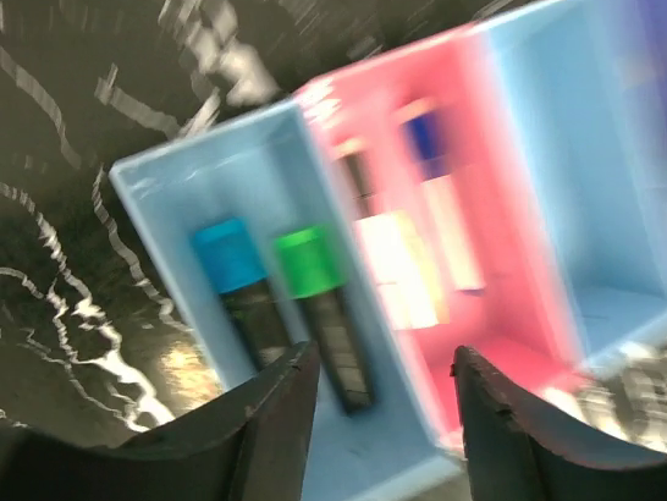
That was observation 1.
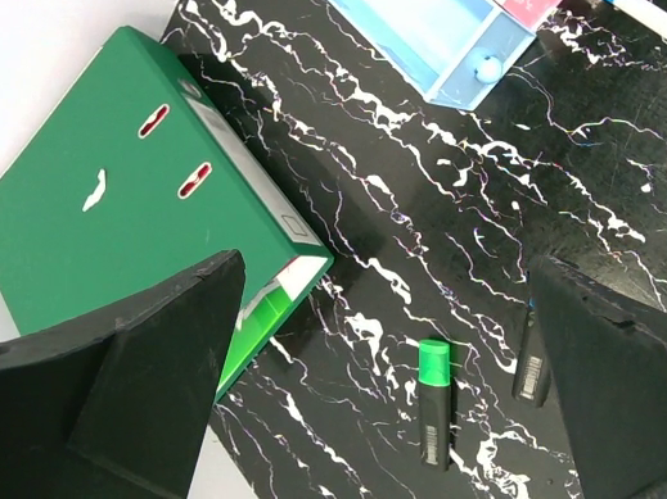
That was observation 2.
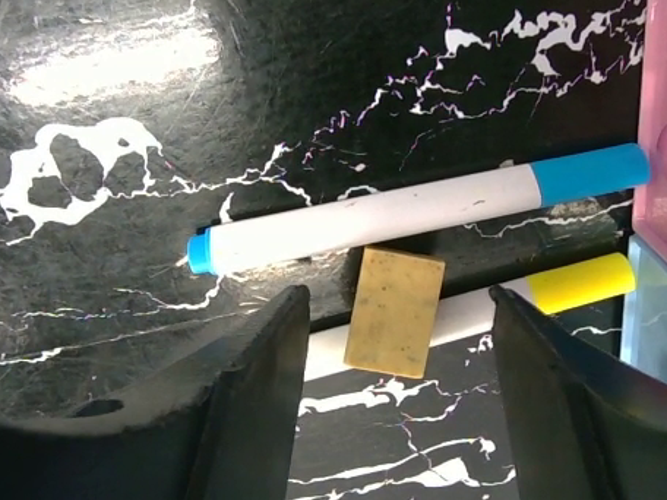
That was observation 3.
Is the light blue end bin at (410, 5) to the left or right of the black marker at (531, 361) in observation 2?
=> left
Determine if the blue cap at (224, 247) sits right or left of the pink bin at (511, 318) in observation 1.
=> left
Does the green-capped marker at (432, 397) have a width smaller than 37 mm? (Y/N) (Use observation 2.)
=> Y
